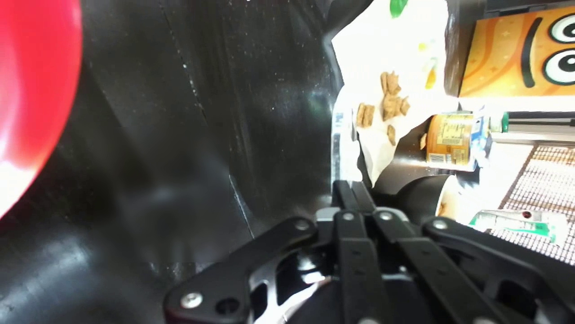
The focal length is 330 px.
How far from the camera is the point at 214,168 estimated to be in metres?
0.179

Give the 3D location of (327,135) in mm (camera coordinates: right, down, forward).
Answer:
(30, -23, 267)

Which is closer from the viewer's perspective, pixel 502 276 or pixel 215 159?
pixel 502 276

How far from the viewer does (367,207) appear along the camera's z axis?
14.0 centimetres

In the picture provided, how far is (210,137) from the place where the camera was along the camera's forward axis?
175 mm

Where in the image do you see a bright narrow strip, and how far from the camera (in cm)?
(345, 148), 18.1 cm

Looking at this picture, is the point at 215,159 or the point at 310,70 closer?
the point at 215,159

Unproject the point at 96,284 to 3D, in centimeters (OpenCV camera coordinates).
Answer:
(-8.0, 4.9, 13.6)

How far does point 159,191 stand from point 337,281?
0.100 meters

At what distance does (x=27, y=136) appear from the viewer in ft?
0.336

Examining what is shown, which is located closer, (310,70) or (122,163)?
(122,163)

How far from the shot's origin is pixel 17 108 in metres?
0.103

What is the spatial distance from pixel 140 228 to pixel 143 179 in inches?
0.88

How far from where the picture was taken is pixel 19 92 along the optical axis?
0.103 m

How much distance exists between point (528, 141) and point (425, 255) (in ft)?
9.287

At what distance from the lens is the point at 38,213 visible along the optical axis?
0.387 feet

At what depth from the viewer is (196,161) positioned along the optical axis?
16.9 centimetres
